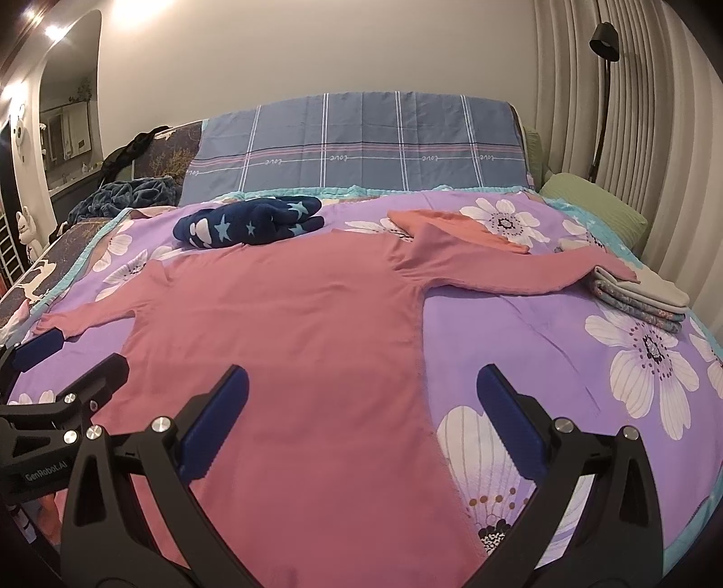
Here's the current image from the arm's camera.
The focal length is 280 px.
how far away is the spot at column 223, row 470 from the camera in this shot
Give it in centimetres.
17.0 centimetres
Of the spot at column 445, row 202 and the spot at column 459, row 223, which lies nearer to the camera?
The spot at column 459, row 223
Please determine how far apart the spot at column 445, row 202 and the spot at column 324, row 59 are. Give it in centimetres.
100.9 centimetres
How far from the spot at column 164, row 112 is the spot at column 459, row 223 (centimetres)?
164.3 centimetres
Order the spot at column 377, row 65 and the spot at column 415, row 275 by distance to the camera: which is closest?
The spot at column 415, row 275
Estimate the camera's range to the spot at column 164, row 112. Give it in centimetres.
103.2 centimetres
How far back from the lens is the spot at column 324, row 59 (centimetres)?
100.1 centimetres
